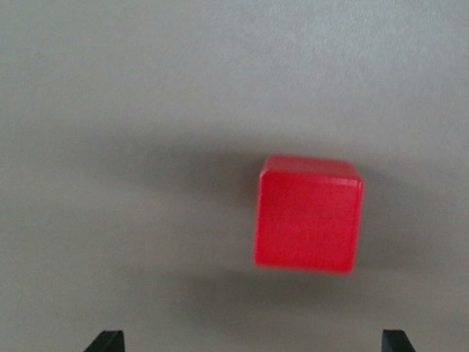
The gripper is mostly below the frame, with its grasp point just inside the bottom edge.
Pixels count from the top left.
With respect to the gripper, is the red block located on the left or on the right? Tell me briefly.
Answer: Right, judging by the image.
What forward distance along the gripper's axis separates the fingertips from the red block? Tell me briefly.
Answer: 5.0 centimetres from the fingertips.
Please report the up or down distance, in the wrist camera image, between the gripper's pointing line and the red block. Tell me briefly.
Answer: Around 4.8 centimetres up, I think.
